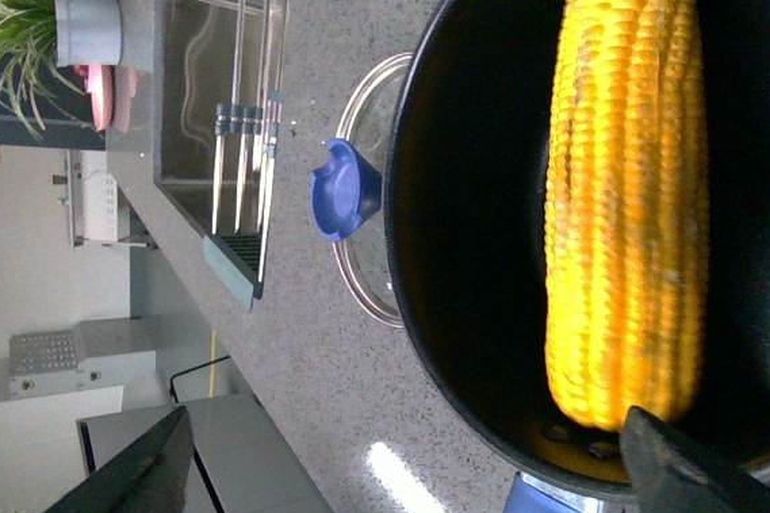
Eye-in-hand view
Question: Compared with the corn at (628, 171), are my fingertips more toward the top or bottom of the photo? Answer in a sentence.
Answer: The fingertips are closer to the bottom edge than the corn at (628, 171).

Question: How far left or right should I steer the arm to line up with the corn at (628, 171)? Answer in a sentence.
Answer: The off-center distance of the corn at (628, 171) from the gripper centerline is 77 millimeters to the right.

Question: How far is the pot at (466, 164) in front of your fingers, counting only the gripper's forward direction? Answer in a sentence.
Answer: Depth-wise, along the approach, the pot at (466, 164) lies in front of the fingers by 149 millimeters.

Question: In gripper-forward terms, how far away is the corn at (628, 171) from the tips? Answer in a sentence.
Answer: To be level with the corn at (628, 171), the gripper must still advance 87 millimeters.

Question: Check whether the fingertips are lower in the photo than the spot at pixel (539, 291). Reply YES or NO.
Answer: YES.

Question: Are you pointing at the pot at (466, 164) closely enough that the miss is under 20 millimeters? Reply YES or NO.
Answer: NO

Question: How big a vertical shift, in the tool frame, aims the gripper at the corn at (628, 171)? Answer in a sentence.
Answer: The gripper-frame vertical offset from the gripper line to the corn at (628, 171) comes out to 21 millimeters up.

